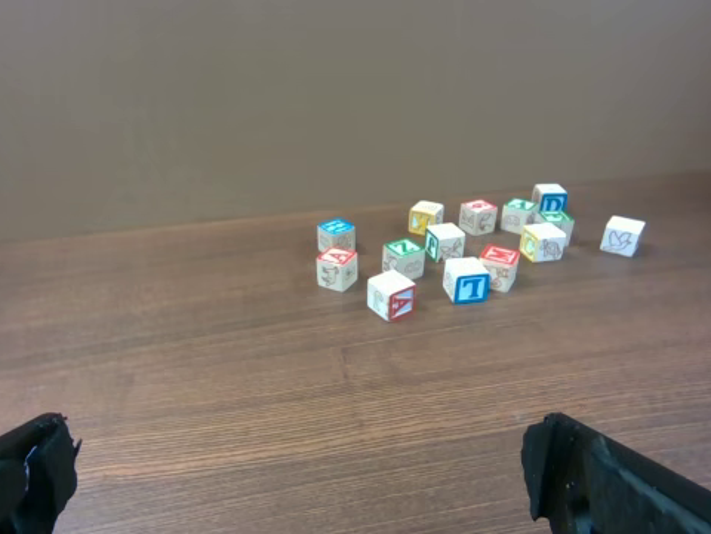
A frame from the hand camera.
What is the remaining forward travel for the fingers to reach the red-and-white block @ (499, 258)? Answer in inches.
Close to 12.9 in.
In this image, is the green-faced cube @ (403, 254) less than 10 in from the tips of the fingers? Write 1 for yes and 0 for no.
0
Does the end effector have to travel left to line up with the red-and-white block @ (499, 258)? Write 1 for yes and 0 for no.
0
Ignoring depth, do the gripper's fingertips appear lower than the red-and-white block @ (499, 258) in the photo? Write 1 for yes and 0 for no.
1.
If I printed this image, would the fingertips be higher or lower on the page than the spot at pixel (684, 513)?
The fingertips are higher in the image.
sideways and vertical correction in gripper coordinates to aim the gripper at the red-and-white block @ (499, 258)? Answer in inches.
It's 6.9 in right and 4.5 in down in the gripper's frame.
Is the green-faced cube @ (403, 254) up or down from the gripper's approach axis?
In the gripper frame, pointing straight at the green-faced cube @ (403, 254) requires the gripper to move down.
